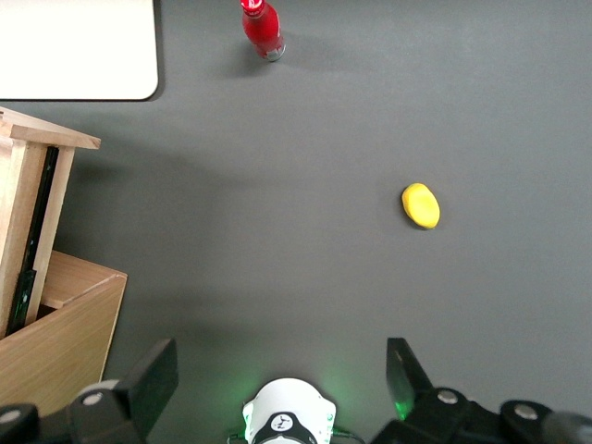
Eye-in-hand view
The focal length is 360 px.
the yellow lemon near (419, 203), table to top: 3.3 cm
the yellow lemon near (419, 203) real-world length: 8.1 cm
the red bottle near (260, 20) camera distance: 46.2 cm
